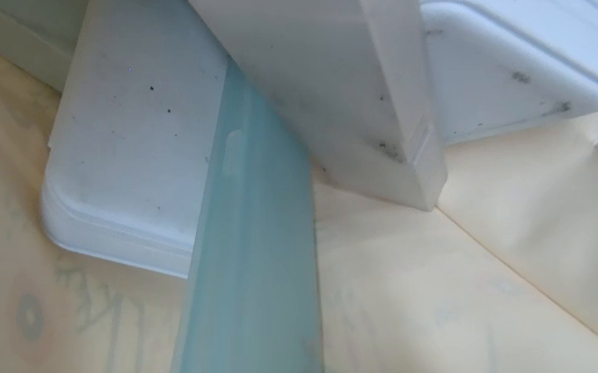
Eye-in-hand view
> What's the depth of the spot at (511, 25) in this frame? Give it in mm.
160 millimetres
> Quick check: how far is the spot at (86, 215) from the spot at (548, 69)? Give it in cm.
18.2 centimetres
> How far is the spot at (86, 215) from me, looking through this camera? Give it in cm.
16.0 centimetres
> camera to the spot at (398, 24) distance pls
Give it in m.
0.147 metres
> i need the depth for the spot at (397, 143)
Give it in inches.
7.4 inches
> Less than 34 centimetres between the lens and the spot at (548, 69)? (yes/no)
Yes
